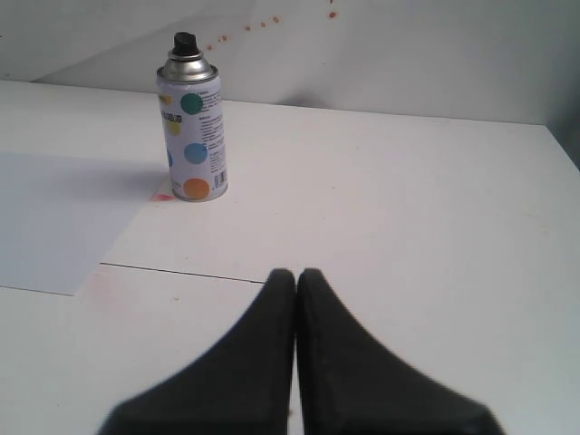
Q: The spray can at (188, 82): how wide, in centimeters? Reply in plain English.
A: The real width of the spray can at (188, 82) is roughly 5.7 centimeters.
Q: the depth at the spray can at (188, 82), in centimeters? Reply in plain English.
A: In this image, the depth of the spray can at (188, 82) is roughly 41.2 centimeters.
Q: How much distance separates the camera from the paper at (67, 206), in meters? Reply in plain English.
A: The distance between the lens and the paper at (67, 206) is 0.470 meters.
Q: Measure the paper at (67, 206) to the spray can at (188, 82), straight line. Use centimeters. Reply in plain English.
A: The 3D distance between the paper at (67, 206) and the spray can at (188, 82) comes to 18.9 centimeters.
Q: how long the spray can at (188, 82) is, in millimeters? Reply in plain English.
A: Lengthwise, the spray can at (188, 82) comes in at around 170 millimeters.
